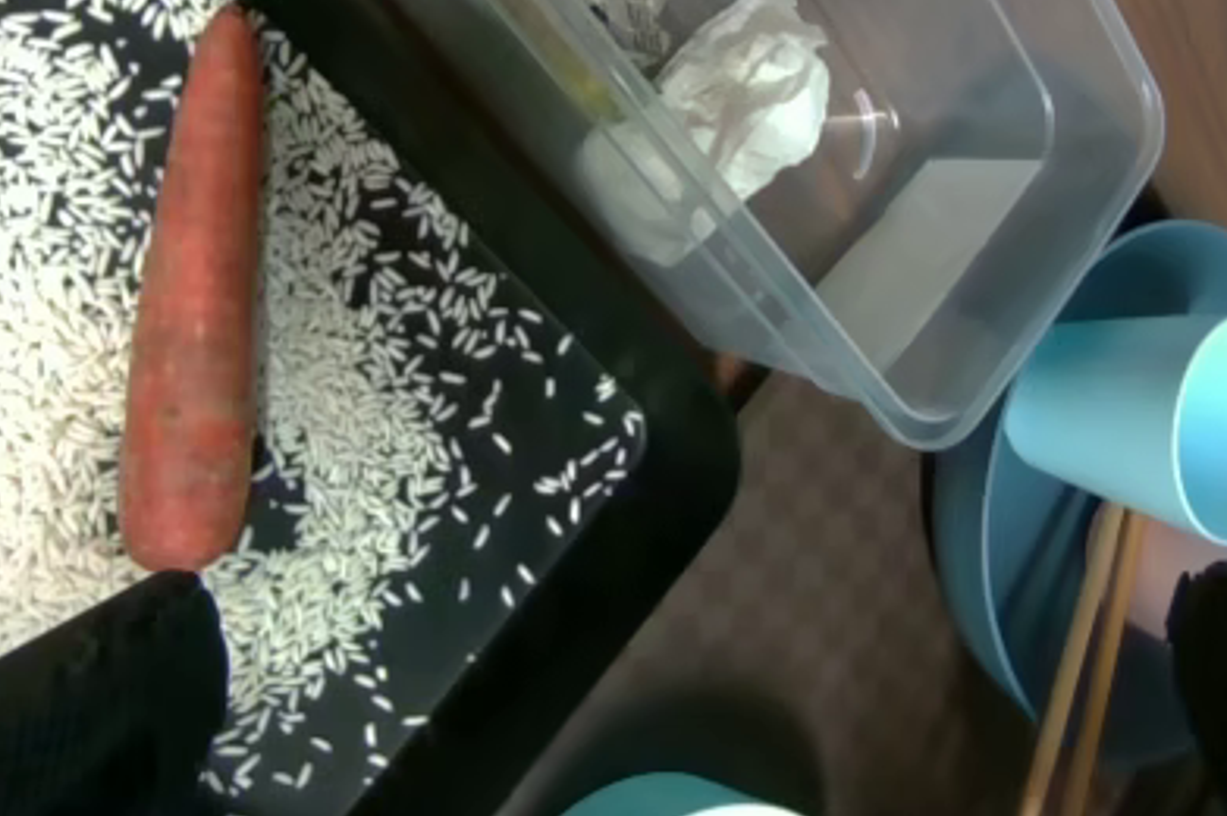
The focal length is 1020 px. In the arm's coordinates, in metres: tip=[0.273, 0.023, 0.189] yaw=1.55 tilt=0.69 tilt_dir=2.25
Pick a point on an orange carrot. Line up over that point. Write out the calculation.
Orange carrot: at (192, 412)
Going straight down, the gripper lands at: (280, 366)
Error right in the image ≈ -0.024 m
Error up in the image ≈ -0.005 m
Image right, in the arm's axes = (cos(yaw), sin(yaw)) = (cos(1.55), sin(1.55)) = (0.021, 1.000)
Image up, in the arm's axes = (-sin(yaw), cos(yaw)) = (-1.000, 0.021)
Move = error right × image right + error up × image up = -0.024 × (0.021, 1.000) + (-0.005) × (-1.000, 0.021) = (0.004, -0.024) m
New position = tip + move = (0.273, 0.023) + (0.004, -0.024) = (0.277, -0.001) m
Length of the move = √(0.004² + (-0.024)²) = 0.024 m
Already lined up (within 0.02 m)? 0.024 ≥ 0.02, so no
